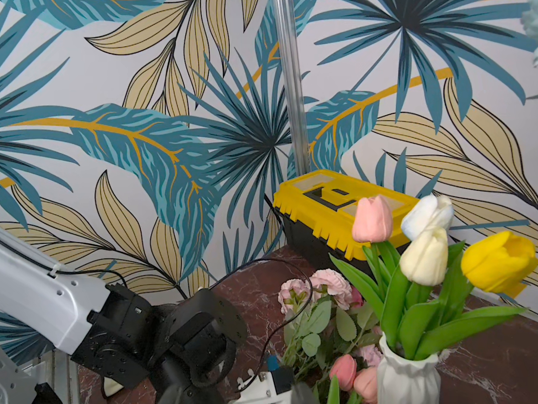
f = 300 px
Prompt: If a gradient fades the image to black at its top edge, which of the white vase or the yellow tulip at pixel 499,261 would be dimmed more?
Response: the yellow tulip

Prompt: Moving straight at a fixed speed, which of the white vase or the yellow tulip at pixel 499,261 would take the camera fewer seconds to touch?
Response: the yellow tulip

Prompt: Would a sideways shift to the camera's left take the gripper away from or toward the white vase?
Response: away from

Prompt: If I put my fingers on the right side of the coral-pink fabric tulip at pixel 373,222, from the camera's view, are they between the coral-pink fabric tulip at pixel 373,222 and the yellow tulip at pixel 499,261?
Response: yes

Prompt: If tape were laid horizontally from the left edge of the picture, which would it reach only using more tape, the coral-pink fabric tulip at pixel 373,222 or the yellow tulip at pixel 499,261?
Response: the yellow tulip

